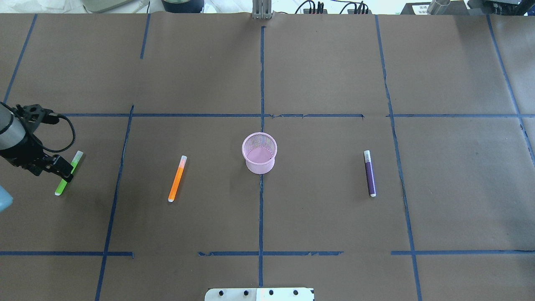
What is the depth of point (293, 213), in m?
0.796
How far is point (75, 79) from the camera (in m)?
0.937
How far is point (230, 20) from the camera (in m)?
1.033
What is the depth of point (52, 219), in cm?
78.4
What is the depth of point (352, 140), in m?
0.870
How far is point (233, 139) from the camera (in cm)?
86.7
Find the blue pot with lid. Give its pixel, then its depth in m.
(176, 6), 1.096 m
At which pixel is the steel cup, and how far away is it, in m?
(434, 8), 1.077 m
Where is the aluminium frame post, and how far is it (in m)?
(261, 9), 0.989 m
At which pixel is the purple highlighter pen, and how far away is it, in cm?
(370, 177), 82.6 cm
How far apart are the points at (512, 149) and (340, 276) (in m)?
0.638
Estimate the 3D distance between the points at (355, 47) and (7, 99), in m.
1.116
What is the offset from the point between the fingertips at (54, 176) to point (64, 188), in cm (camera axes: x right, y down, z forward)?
0.1, 3.8, 4.0
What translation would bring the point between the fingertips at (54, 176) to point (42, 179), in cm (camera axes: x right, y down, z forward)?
-7.2, 1.4, 5.4
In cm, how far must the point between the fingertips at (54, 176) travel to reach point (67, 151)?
10.6
